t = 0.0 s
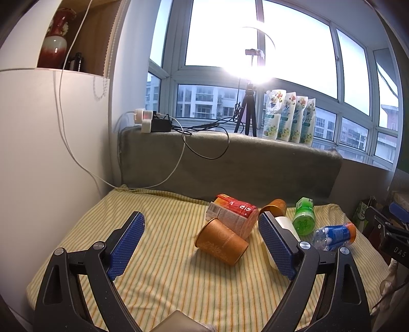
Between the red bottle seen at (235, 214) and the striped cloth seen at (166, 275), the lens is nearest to the striped cloth.
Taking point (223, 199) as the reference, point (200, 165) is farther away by 0.13m.
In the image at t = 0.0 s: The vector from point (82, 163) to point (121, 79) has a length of 0.34m.
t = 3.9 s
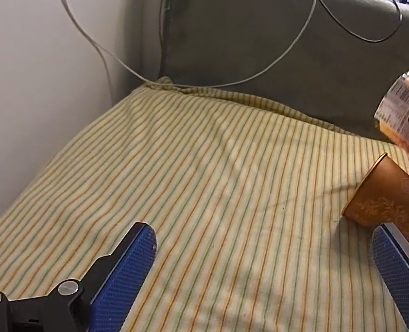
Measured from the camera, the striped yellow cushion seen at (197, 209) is 0.27m away.
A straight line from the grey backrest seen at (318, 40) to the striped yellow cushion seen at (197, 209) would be 0.30m long.
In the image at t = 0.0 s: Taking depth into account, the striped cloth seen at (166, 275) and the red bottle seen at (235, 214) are 0.18m apart.
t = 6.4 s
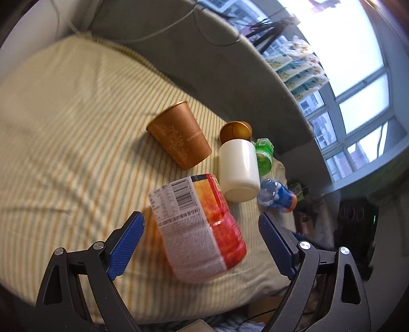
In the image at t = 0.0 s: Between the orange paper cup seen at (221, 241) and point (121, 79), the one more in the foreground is the orange paper cup seen at (221, 241).
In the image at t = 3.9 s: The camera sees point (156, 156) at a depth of 0.33m.
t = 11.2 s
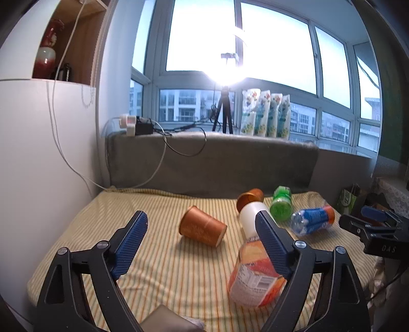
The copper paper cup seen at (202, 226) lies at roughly 0.29m from the camera.
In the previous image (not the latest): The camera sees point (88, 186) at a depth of 0.14m.
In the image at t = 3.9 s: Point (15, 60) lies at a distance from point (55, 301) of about 0.29m.
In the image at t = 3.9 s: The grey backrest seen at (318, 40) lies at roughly 0.38m from the camera.
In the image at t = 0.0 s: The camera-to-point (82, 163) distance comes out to 0.37m.
